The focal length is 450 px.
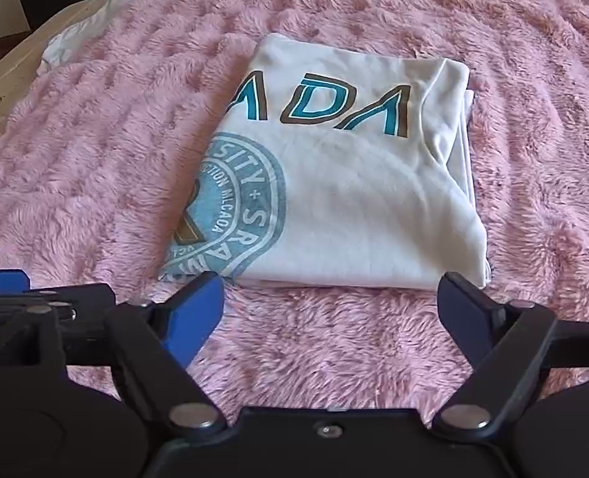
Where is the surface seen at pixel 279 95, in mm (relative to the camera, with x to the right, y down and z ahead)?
(-17, -150, 467)

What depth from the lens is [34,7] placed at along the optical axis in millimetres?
1947

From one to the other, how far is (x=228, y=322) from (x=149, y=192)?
0.169m

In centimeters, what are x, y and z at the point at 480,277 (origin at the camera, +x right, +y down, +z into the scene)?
(12.4, 2.9, 29.1)

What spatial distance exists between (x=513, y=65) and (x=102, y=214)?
483 mm

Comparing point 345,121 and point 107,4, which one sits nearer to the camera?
point 345,121

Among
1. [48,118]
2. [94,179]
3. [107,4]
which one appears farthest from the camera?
[107,4]

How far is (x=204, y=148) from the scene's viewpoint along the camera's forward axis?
0.471 metres

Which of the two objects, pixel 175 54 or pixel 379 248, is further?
pixel 175 54

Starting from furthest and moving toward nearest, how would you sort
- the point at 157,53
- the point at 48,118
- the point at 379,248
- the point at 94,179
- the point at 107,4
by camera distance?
the point at 107,4 > the point at 157,53 > the point at 48,118 > the point at 94,179 > the point at 379,248

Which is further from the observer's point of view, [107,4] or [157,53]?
[107,4]

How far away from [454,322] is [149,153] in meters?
0.416

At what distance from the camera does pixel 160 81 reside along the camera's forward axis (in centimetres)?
55.4

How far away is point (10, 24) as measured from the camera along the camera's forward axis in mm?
2164

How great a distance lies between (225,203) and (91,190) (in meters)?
0.162

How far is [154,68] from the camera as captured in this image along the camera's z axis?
571mm

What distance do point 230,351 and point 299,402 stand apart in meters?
0.065

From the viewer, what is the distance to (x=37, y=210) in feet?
1.390

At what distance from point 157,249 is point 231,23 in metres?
0.412

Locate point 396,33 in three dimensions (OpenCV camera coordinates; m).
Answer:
(0.131, -0.265, 0.543)

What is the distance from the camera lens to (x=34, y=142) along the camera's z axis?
0.515 metres

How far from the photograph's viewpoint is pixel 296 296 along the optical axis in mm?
334

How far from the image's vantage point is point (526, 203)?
1.147ft
